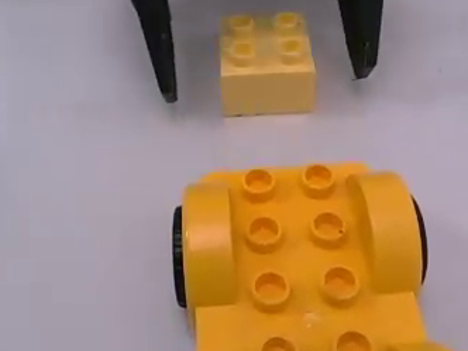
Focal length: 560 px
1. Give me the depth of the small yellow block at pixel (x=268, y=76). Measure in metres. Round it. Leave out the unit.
0.19
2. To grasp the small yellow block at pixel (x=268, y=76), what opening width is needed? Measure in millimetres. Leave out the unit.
31
